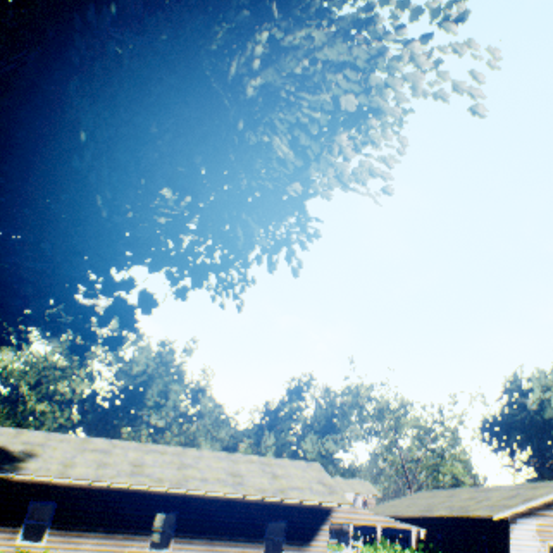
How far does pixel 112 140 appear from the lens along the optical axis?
1183 centimetres

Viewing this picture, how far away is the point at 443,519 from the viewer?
33.2 metres

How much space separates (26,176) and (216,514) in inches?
803

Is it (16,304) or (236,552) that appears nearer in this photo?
(16,304)

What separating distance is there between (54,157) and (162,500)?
19.7 m

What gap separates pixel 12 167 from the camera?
12.0 m

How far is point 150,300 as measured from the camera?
1874 centimetres

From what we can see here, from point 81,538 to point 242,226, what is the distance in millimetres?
17758

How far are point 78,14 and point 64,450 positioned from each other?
23.1 m

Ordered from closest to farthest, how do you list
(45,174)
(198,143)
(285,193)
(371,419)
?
1. (198,143)
2. (45,174)
3. (285,193)
4. (371,419)

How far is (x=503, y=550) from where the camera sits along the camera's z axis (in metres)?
26.9

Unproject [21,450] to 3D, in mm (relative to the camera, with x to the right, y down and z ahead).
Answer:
(-11115, 7698, 28056)

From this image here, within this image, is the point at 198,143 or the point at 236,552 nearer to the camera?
the point at 198,143

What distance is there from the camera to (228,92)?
8.18 metres

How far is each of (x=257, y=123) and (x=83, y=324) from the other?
12.0 m

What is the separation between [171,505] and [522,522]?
1703 centimetres

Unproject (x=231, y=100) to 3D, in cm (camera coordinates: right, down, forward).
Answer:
(-60, -260, 815)

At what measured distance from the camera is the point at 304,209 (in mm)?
15788

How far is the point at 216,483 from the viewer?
27.2 metres

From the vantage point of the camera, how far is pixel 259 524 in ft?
89.2

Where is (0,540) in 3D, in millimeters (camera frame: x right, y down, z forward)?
(-10656, 10415, 25315)

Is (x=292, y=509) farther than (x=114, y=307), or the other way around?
(x=292, y=509)

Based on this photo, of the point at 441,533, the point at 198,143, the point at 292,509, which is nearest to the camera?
the point at 198,143
